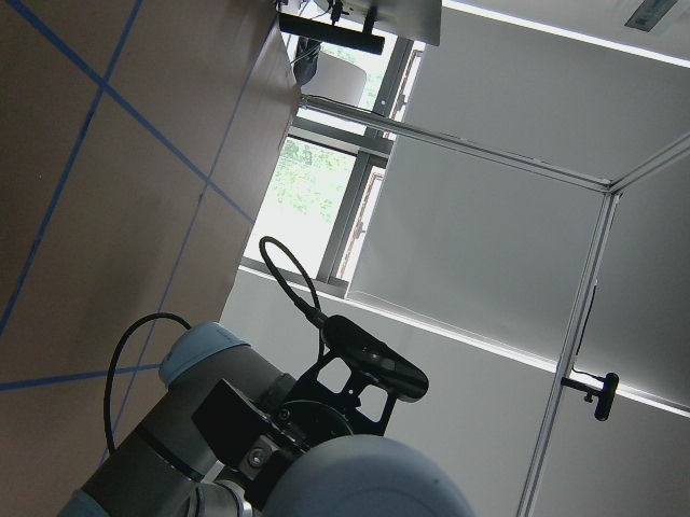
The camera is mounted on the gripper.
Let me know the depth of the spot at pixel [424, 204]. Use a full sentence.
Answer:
The z-distance from the camera to the spot at pixel [424, 204] is 2.46 metres.
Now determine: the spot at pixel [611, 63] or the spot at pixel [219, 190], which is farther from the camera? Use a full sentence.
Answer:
In this photo, of the spot at pixel [611, 63] and the spot at pixel [219, 190], the more distant one is the spot at pixel [611, 63].
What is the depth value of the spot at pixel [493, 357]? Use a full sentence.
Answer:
From where the picture was taken, the spot at pixel [493, 357] is about 2.28 metres away.
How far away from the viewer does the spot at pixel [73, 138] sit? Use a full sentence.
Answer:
The camera depth at the spot at pixel [73, 138] is 0.61 metres.
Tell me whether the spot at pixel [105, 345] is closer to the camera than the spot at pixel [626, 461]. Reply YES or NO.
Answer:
YES
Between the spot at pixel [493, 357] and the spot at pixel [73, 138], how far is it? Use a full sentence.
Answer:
The distance separating the spot at pixel [73, 138] and the spot at pixel [493, 357] is roughly 2.03 metres.
